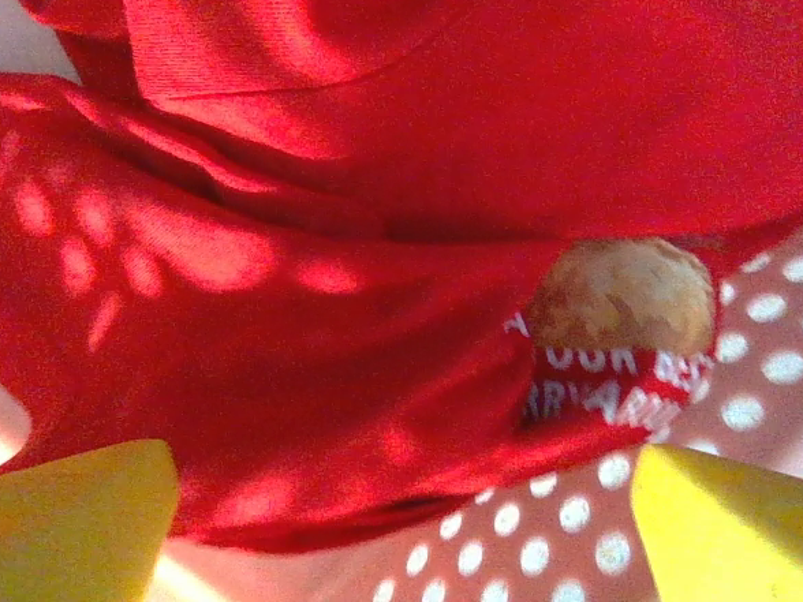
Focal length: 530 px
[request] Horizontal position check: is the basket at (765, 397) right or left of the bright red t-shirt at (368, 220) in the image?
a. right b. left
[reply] a.
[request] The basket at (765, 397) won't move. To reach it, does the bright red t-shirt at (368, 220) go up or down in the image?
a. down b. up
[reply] a.
